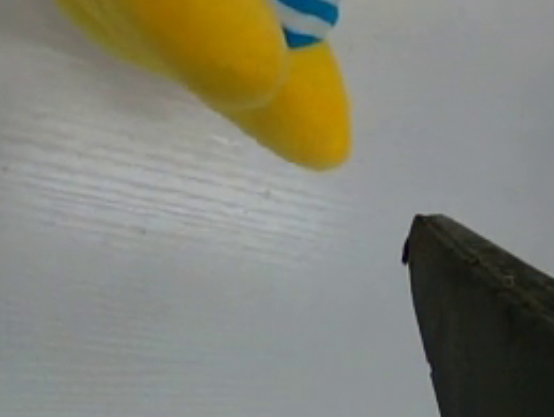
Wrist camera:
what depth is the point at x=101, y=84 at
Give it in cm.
24.1 centimetres.
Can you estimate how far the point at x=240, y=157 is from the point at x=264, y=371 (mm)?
85 millimetres.
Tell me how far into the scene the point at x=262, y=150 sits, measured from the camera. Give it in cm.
27.5 centimetres.
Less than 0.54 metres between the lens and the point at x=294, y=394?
Yes.
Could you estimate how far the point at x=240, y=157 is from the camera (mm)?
272 millimetres.
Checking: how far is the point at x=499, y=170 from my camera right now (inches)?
12.9 inches.
